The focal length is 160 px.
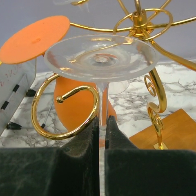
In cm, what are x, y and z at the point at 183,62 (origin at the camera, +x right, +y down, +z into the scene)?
(5.2, -2.1, 9.3)

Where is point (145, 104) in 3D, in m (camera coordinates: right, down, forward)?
(0.143, 0.020, 0.471)

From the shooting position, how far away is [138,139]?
0.389 meters

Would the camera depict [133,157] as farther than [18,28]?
No

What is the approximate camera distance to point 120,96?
522 millimetres

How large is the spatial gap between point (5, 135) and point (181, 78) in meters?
0.633

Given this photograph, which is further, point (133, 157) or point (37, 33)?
point (37, 33)

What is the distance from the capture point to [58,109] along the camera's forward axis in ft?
0.719

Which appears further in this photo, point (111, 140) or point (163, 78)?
point (163, 78)

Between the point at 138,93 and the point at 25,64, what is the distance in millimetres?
383

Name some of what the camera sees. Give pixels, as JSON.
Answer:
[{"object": "clear wine glass", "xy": [101, 57]}, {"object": "wine glass rack", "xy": [141, 18]}]

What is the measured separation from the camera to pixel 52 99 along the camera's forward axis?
2.062ft

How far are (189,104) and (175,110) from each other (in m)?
0.041

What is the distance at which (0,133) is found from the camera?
1.763 ft

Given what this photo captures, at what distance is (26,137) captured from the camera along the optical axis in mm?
547

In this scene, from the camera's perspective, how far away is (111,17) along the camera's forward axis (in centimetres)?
48.4

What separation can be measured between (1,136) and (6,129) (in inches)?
1.07

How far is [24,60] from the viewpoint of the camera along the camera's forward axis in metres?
0.133
